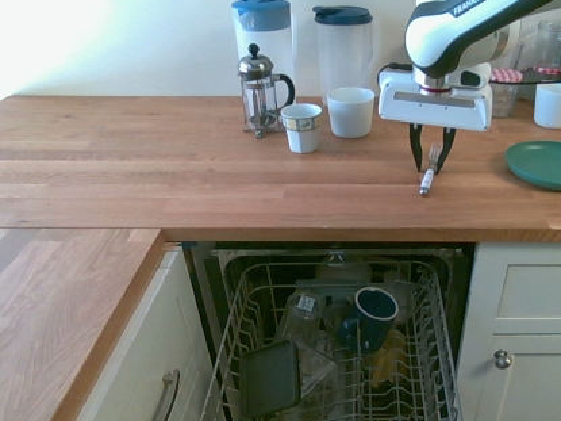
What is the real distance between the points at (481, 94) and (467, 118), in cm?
5.2
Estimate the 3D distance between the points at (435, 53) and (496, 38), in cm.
10.1
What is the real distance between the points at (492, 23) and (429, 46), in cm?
9.7
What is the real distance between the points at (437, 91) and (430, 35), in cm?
18.3
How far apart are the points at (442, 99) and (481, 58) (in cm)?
15.0
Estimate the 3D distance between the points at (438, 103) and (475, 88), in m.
0.069
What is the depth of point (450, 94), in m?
0.900
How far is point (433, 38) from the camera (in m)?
0.712
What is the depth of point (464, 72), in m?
0.857
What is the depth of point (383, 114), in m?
0.962
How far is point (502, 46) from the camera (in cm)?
76.9
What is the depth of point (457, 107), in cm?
91.1
